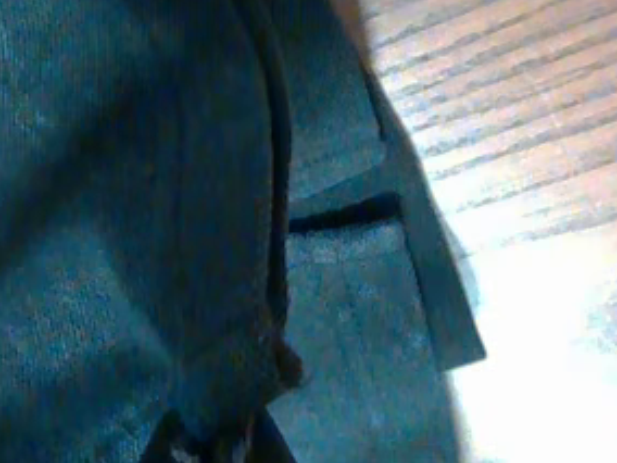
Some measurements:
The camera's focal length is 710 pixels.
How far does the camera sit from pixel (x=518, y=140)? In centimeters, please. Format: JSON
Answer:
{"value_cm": 15.0}
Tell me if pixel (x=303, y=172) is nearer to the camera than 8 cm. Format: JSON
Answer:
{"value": false}
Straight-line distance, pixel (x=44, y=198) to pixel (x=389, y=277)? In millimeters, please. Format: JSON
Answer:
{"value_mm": 75}
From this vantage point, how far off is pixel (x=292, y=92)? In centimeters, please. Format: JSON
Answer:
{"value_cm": 13.4}
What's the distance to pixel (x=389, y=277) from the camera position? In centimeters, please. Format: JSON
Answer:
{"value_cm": 15.4}
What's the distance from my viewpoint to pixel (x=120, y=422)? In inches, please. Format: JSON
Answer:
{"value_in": 6.3}
